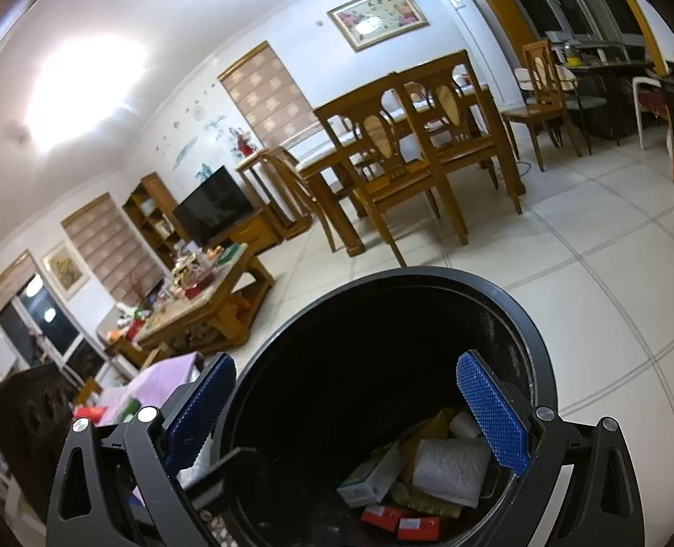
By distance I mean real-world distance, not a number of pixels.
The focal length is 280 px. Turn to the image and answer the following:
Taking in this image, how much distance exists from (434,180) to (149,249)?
171.08 inches

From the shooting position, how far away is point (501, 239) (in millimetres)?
1312

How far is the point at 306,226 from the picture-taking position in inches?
126.80

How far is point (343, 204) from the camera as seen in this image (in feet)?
9.64

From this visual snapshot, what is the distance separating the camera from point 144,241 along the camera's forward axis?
374.5 cm

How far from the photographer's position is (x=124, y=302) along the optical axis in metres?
3.12

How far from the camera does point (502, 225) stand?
1.40 m

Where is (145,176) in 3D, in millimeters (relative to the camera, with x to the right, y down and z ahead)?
(-2910, -1495, 3291)

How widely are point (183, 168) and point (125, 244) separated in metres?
1.51

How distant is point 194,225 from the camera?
11.633ft

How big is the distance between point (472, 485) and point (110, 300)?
14.052 ft

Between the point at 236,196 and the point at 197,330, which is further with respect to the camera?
the point at 236,196

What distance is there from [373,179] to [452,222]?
505mm

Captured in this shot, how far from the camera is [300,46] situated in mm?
2445

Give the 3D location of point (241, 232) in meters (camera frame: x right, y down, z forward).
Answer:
(-1.194, -0.523, 3.305)

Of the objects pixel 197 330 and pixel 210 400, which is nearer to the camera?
pixel 210 400

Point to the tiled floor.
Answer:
[609, 296]

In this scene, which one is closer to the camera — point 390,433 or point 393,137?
point 390,433
